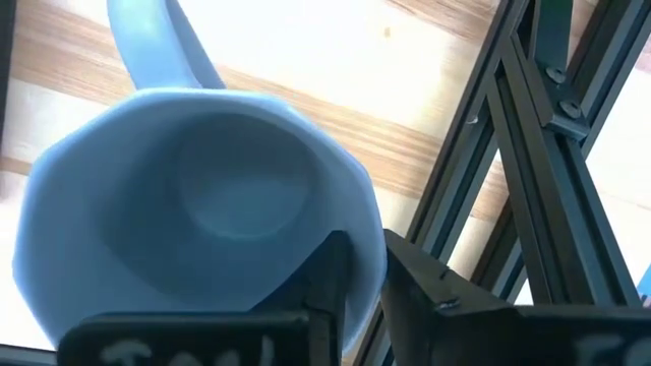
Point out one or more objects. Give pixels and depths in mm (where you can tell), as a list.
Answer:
- handle (153, 46)
- blue-grey mug (203, 203): 138 mm
- black frame rail (509, 174): 137 mm

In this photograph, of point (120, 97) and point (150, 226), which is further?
point (120, 97)

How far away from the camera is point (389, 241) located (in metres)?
0.093

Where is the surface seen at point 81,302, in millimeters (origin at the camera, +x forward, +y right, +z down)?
(82, -61, 30)

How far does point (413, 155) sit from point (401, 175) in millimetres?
14

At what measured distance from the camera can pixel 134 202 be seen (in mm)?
108

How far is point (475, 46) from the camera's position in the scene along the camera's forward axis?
0.179 m

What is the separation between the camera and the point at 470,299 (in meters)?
0.061

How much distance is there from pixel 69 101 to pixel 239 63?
81mm

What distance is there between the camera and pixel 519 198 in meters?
0.127

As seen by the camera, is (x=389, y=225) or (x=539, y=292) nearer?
(x=539, y=292)

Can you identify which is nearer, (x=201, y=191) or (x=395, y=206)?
(x=201, y=191)

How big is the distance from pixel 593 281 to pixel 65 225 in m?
0.144

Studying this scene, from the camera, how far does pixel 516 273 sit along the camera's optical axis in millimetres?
199

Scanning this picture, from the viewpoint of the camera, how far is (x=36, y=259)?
7.1 cm

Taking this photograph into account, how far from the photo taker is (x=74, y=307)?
80 millimetres

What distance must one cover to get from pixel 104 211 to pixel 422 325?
0.090 meters

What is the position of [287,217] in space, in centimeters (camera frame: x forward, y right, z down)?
(14.4, -1.7, 1.4)
